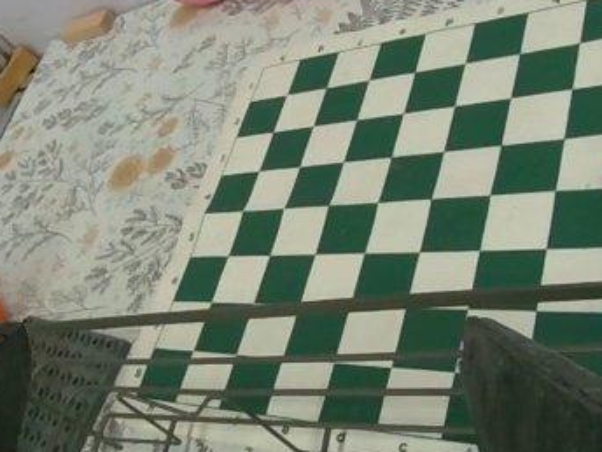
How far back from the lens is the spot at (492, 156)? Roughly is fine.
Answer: 47 centimetres
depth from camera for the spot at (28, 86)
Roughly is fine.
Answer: 88 centimetres
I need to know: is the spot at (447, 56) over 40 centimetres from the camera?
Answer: yes
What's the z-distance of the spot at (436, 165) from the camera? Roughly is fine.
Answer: 49 centimetres
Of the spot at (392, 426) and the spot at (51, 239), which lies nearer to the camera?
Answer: the spot at (392, 426)
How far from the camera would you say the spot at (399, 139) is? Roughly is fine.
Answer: 52 centimetres
